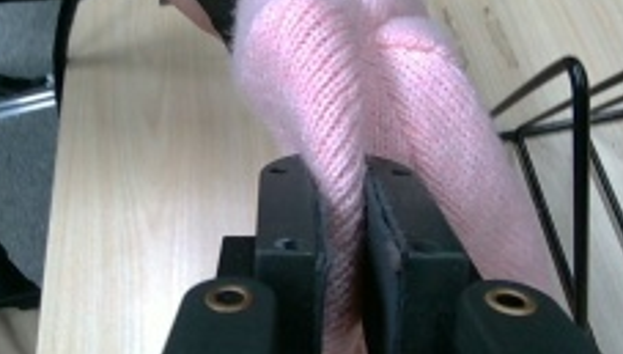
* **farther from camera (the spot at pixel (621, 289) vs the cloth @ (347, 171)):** The spot at pixel (621, 289).
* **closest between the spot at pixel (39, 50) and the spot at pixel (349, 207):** The spot at pixel (349, 207).
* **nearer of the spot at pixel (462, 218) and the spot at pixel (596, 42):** The spot at pixel (462, 218).
